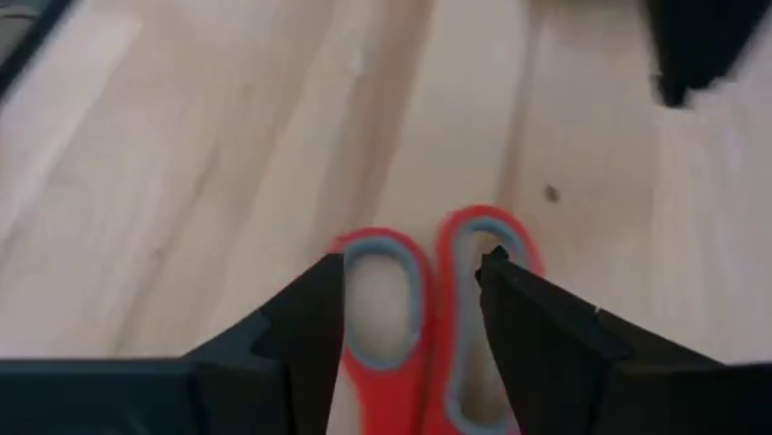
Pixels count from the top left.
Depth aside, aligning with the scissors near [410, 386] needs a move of 0.00 meters to the right and 0.04 meters down.
